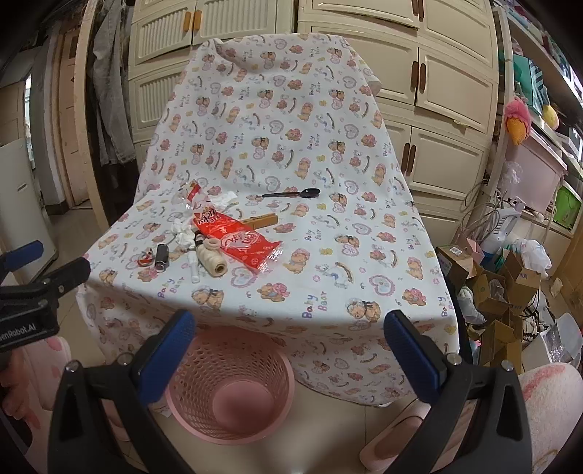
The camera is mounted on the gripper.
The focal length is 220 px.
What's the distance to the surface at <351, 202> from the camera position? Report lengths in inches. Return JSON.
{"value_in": 16.6}
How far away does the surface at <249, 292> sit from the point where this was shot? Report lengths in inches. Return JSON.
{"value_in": 9.2}
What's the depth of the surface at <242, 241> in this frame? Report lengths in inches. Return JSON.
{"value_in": 11.5}
